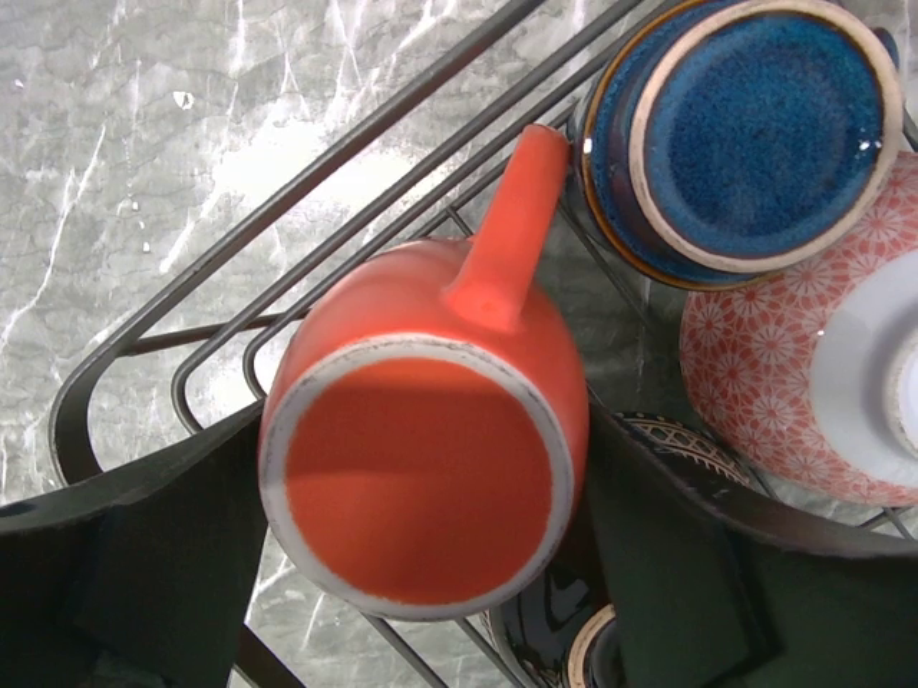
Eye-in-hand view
Q: In camera depth, does carrying the cup to the mug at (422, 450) take it farther from the lens or closer to the lens?
A: closer
Q: Moving the cup horizontally to reach the mug: right or left?
A: left
